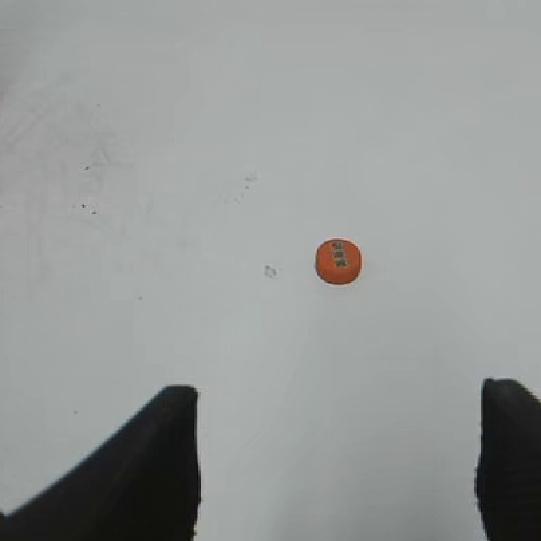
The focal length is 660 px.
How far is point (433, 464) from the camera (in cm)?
35.3
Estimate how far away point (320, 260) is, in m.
0.414
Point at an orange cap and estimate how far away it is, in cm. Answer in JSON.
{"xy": [339, 257], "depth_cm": 41.4}
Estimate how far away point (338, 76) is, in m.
0.543
